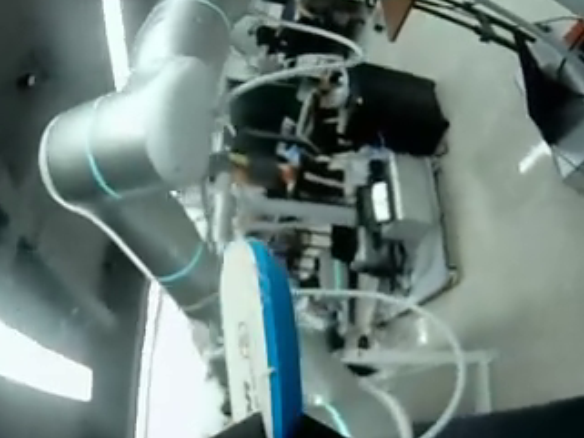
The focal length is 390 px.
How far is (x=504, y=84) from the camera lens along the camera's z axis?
1.480m

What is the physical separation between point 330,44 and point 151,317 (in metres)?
4.287

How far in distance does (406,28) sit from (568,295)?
92.15 inches

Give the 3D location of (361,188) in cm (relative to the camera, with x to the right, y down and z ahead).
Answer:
(37.5, -17.3, 207.5)

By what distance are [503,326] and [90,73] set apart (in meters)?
3.922

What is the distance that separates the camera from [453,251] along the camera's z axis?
180.1 centimetres

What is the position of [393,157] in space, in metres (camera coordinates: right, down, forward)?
(0.556, -0.350, 2.054)

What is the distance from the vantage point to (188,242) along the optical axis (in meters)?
0.501

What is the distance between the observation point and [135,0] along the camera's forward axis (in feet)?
12.853

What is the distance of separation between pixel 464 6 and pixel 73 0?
3.194 m

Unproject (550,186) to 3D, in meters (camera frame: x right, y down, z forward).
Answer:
(0.932, -0.157, 1.170)

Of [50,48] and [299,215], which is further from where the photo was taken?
[50,48]

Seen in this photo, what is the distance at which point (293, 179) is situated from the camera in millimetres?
2469

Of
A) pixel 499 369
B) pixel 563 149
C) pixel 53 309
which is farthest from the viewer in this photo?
pixel 53 309

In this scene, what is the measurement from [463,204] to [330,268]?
1.746m

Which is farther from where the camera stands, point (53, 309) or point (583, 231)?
point (53, 309)

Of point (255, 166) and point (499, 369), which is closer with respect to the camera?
point (499, 369)

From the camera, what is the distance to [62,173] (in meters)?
0.343

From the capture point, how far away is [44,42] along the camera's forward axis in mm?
2406

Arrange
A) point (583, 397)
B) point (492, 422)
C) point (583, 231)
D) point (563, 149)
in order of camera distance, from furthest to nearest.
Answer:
1. point (583, 231)
2. point (563, 149)
3. point (492, 422)
4. point (583, 397)

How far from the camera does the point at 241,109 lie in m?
2.092

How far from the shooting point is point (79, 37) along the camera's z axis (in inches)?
114.49

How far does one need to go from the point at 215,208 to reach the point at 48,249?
6.937 ft
